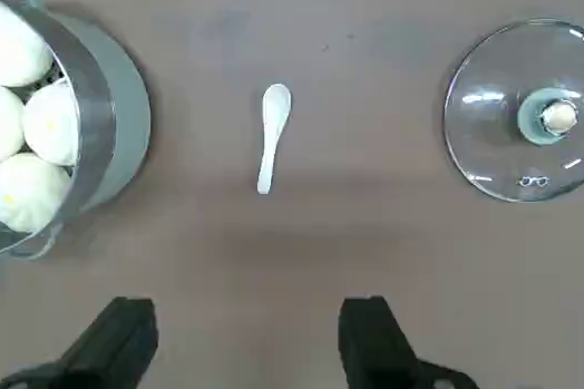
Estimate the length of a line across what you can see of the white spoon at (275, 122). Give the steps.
Actual size ≈ 13.2 cm
Edge pixels: (271, 182), (278, 83)
Size in the image = √((278 − 271)² + (182 − 83)²) = 99 px
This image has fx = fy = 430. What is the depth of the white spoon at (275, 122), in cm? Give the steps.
Distance = focal length × actual size ÷ size in the image = 430 × 13.2 ÷ 99 = 57.3 cm
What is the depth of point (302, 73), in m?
0.559
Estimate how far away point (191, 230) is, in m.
0.598
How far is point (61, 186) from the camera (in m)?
0.421
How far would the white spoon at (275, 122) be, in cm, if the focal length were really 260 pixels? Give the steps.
Distance = focal length × actual size ÷ size in the image = 260 × 13.2 ÷ 99 = 34.7 cm
